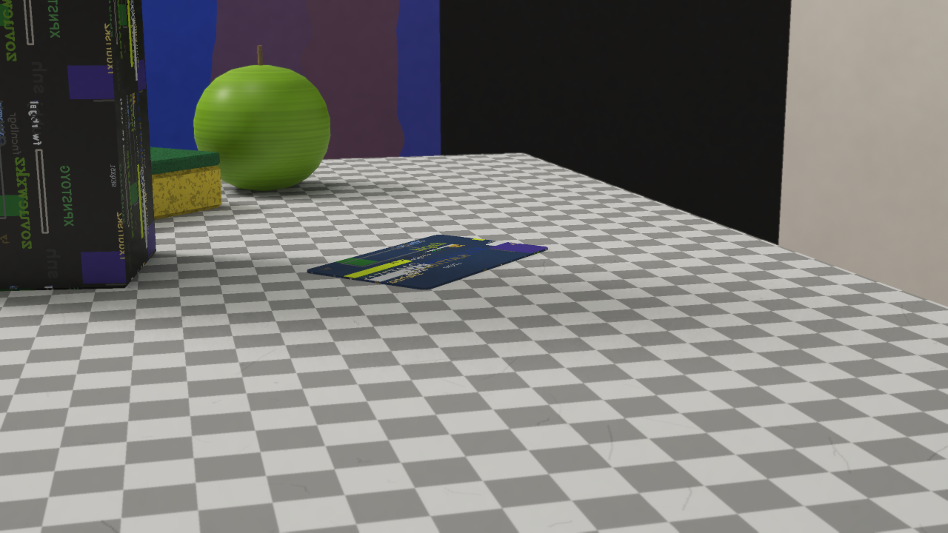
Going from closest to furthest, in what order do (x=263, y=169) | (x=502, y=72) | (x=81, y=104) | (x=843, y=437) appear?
(x=843, y=437)
(x=81, y=104)
(x=263, y=169)
(x=502, y=72)

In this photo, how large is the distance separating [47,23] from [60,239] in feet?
0.231

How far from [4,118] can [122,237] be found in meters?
0.053

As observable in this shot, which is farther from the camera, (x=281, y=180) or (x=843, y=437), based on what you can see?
(x=281, y=180)

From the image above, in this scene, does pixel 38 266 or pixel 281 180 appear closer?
pixel 38 266

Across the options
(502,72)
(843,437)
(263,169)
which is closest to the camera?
(843,437)

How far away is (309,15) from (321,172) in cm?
37.6

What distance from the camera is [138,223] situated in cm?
42.0

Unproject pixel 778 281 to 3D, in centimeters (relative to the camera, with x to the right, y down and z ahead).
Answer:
(10.5, 0.5, 40.6)

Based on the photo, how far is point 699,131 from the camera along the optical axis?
377.2cm

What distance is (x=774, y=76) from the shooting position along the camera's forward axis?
361.9 cm

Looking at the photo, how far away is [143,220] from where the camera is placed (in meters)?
0.430

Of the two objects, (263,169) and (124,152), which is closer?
(124,152)

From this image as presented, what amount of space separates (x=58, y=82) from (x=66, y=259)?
0.059 metres

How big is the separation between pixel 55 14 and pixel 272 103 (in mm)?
215

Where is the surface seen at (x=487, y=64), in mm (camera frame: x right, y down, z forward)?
(48, -710, 4121)

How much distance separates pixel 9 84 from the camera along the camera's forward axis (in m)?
0.379

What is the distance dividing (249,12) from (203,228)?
553 mm

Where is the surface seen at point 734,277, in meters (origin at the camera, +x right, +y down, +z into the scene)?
(0.091, 0.004, 0.411)

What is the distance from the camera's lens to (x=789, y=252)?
0.457 m

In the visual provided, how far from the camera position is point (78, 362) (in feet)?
1.021

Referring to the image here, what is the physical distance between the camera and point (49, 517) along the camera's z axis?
0.214m

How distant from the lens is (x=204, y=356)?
0.316 metres
